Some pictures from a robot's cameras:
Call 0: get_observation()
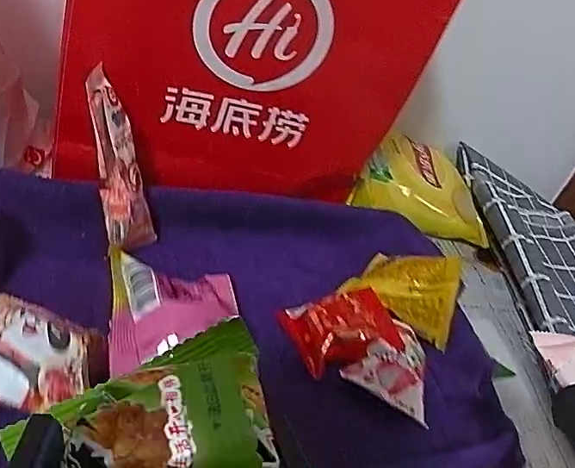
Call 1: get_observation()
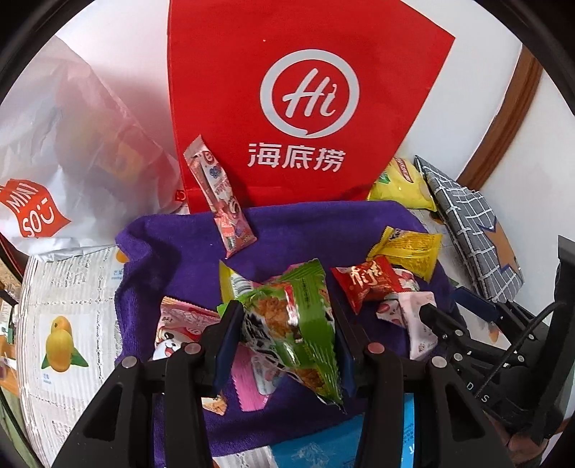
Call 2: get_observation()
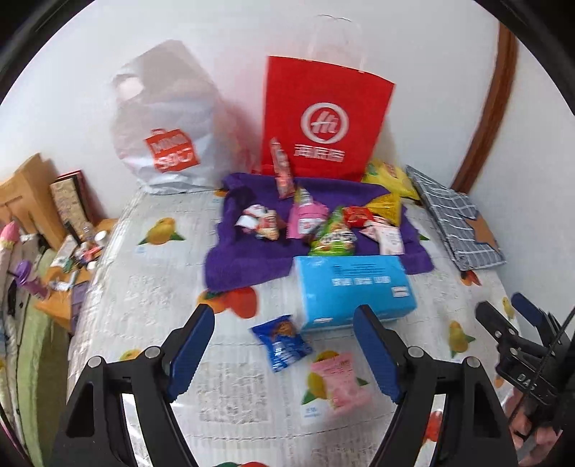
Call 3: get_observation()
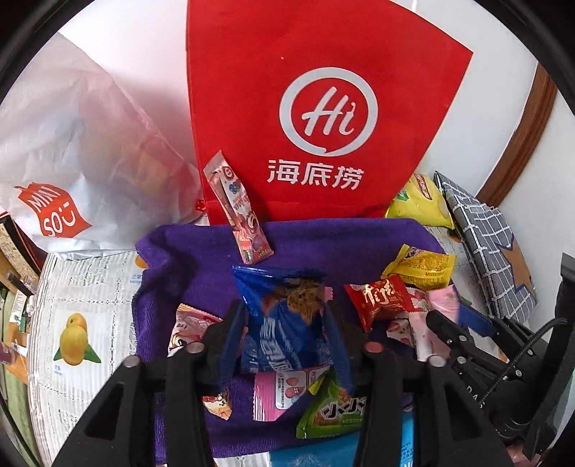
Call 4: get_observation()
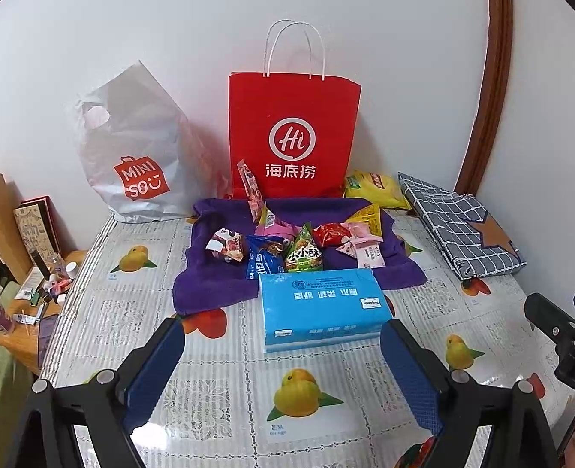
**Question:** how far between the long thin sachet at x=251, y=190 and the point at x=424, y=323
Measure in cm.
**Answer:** 36.4 centimetres

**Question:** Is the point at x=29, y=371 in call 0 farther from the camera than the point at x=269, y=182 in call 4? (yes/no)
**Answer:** No

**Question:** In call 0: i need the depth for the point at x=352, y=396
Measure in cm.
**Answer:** 31.6 centimetres

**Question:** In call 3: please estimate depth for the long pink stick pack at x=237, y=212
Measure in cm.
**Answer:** 18.0 centimetres

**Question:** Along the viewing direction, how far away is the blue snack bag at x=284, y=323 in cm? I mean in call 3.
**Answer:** 10.7 centimetres

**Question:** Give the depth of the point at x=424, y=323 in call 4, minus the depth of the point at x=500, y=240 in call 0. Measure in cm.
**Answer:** -13.6 centimetres

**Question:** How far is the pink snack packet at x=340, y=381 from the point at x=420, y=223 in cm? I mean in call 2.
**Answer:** 39.6 centimetres

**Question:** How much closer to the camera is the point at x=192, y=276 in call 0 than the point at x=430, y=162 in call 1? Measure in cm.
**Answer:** 6.6 centimetres

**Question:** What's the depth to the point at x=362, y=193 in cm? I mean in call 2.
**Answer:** 45.4 centimetres

